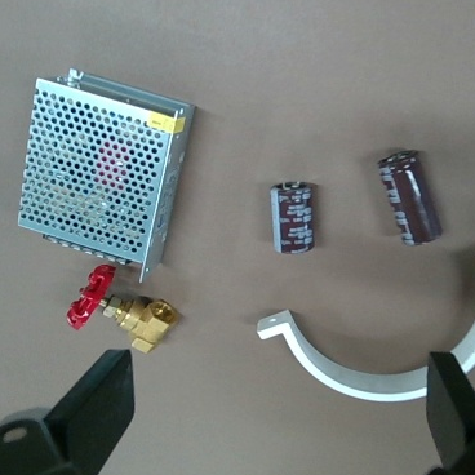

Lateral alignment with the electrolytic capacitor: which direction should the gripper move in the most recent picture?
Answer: Right
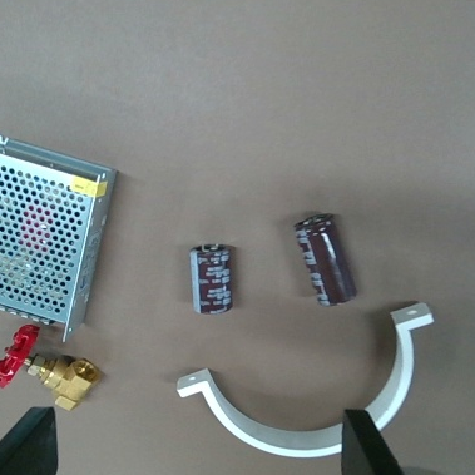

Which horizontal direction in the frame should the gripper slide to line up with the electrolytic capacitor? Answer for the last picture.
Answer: Right
